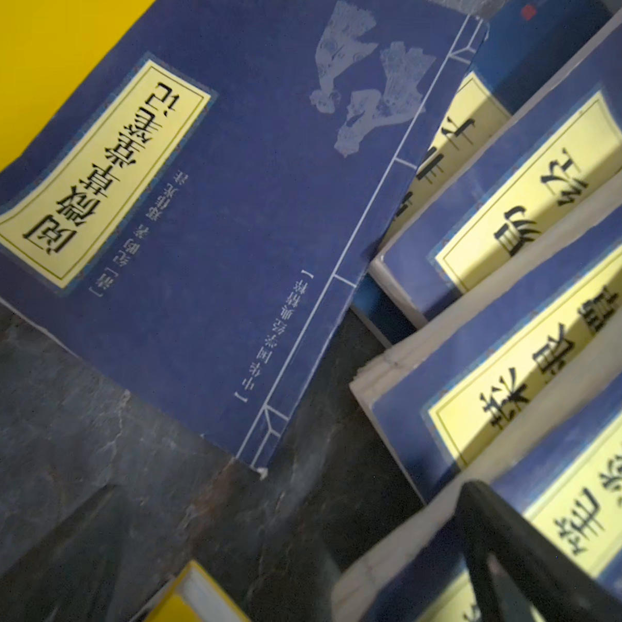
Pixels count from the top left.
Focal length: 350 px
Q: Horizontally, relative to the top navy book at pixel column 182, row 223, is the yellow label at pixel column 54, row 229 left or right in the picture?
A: left
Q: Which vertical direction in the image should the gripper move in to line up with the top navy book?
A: up
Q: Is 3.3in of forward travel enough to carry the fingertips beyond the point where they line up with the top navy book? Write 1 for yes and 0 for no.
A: 1
